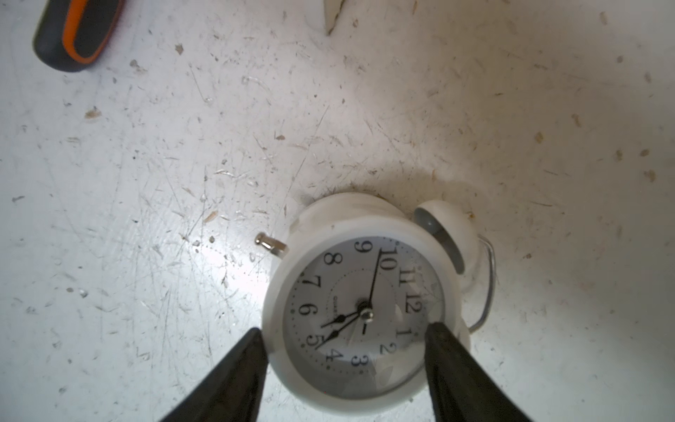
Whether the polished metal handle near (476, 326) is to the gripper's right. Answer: Yes
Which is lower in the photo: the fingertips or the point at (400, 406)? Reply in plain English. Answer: The point at (400, 406) is lower in the photo.
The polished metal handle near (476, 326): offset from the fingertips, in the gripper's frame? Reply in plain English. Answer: You'd move 8.3 centimeters right, 4.1 centimeters down and 4.0 centimeters forward.
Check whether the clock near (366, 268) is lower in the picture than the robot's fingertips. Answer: No.
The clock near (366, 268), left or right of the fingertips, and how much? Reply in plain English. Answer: About 0.8 centimeters right, I think.
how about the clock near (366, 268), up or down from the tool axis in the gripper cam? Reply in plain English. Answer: Move the hand up.
